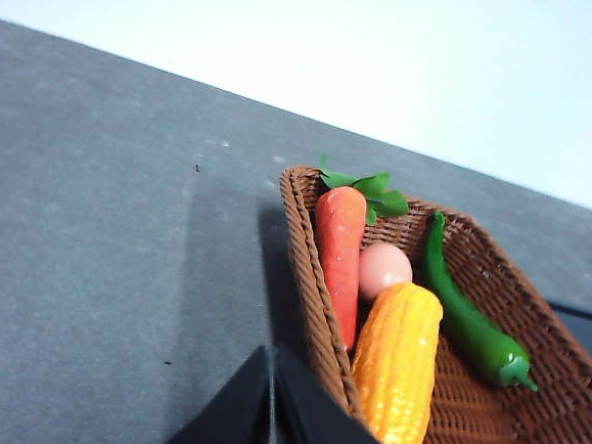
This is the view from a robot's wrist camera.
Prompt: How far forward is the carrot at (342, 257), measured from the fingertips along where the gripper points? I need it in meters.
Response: About 0.201 m along the axis.

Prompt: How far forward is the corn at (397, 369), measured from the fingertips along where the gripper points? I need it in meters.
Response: About 0.099 m along the axis.

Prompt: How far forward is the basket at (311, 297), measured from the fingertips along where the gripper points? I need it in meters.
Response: About 0.122 m along the axis.

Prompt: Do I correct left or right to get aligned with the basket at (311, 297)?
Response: Right!

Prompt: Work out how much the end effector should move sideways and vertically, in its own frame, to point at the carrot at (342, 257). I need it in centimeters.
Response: To line the gripper up with the carrot at (342, 257) in its own frame, it should move 4.8 cm to the right and 5.2 cm down.

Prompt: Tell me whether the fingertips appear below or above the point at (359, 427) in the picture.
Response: The fingertips appear above the point at (359, 427) in the picture.

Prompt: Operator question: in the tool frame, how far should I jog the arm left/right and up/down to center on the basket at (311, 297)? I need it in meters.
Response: Aligning the claw with the basket at (311, 297) in the end effector's frame takes 0.020 m to the right and 0.044 m down.

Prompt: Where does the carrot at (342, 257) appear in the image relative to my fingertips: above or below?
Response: The carrot at (342, 257) appears above the fingertips in the image.

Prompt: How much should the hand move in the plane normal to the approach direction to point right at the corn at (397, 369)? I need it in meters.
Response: In the end effector's frame, pointing the fingers straight at the corn at (397, 369) calls for a shift of 0.064 m to the right and 0.074 m down.

